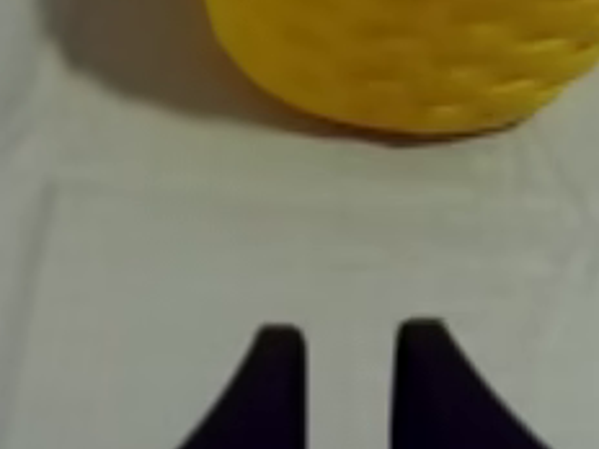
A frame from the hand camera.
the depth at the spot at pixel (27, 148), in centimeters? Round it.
It's 34 centimeters away.
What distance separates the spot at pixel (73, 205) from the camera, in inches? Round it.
It's roughly 13 inches from the lens.
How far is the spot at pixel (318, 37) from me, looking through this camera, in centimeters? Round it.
Approximately 31 centimeters.
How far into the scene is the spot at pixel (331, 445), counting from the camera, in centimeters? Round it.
The spot at pixel (331, 445) sits about 30 centimeters away.
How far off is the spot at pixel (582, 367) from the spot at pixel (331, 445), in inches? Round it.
roughly 4 inches
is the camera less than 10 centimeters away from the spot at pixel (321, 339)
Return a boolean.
false
